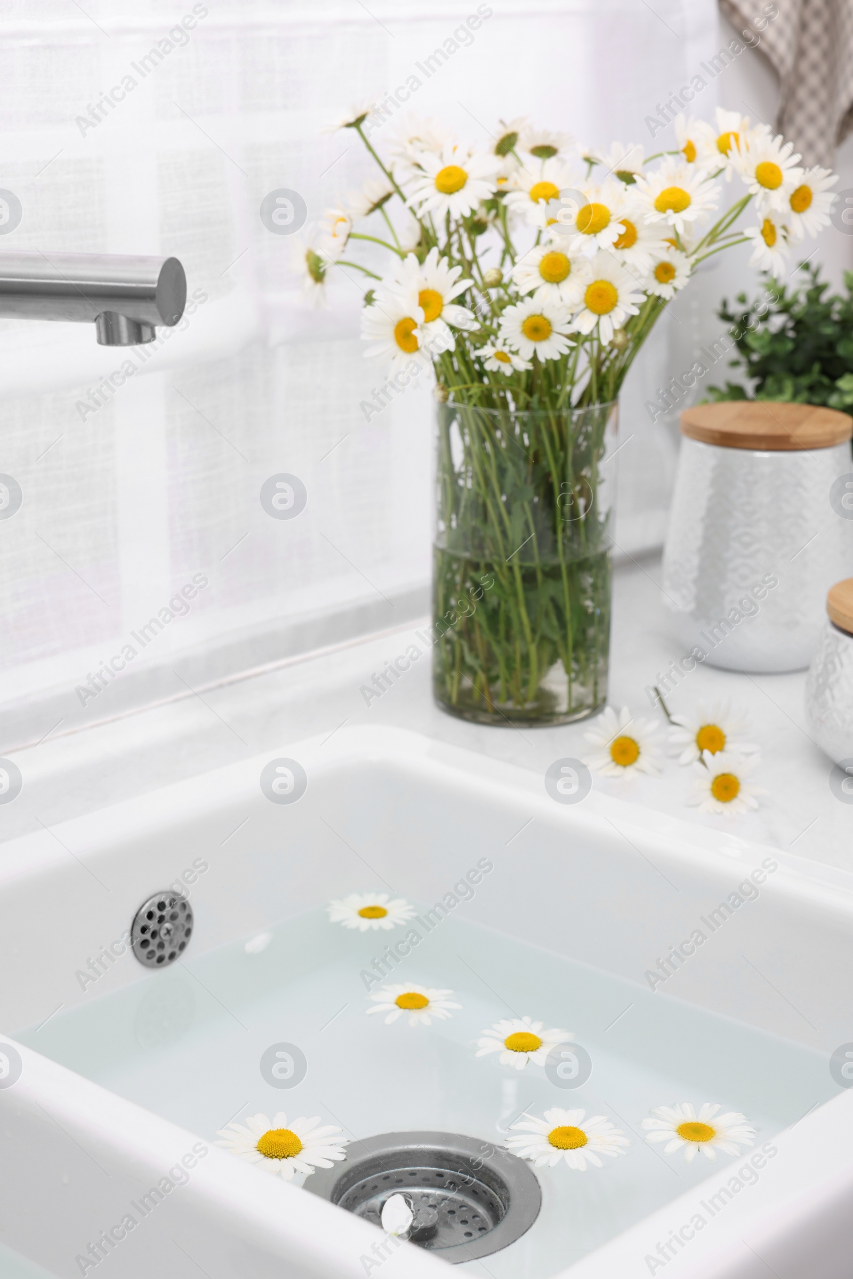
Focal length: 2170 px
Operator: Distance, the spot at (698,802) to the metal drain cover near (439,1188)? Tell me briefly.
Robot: They're about 29 centimeters apart.
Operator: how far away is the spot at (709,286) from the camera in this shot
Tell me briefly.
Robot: About 170 centimeters.
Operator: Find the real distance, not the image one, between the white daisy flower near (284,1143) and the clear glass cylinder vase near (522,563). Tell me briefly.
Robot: Just about 39 centimeters.
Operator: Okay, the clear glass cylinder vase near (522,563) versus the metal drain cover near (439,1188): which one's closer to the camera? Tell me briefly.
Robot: The metal drain cover, I think.
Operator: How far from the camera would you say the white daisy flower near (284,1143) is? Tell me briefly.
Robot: Close to 104 centimeters.
